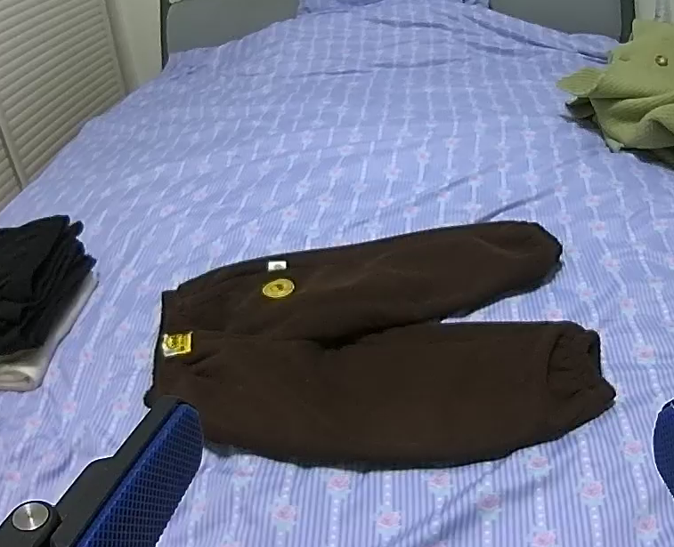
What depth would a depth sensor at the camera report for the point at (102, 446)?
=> 60.1 centimetres.
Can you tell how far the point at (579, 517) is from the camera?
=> 44.4 centimetres.
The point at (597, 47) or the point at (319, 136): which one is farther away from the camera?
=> The point at (597, 47).
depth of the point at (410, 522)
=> 48.5 centimetres.
